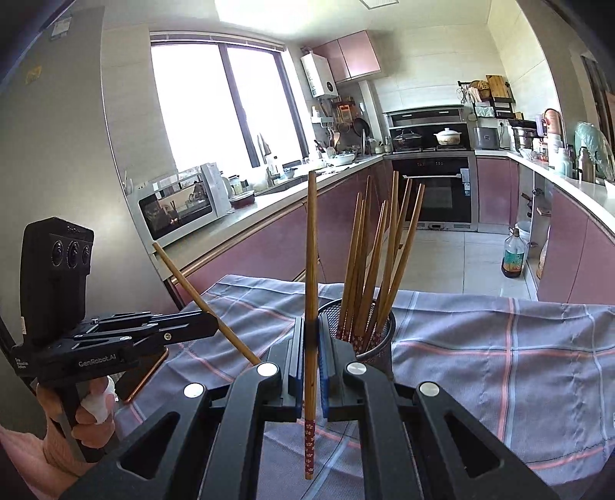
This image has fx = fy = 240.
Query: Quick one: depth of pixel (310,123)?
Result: approx. 1981 millimetres
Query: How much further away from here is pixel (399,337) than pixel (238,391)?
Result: approx. 225 millimetres
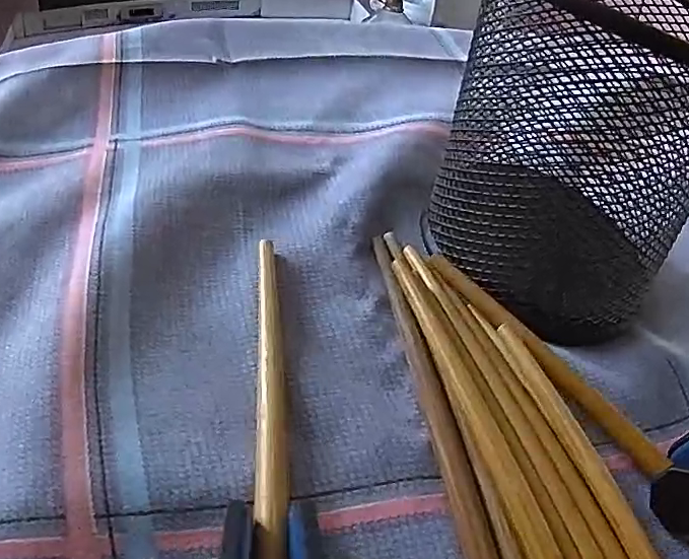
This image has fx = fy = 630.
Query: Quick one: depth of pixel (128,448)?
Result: approx. 126 millimetres
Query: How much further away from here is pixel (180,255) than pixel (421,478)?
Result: approx. 35 millimetres
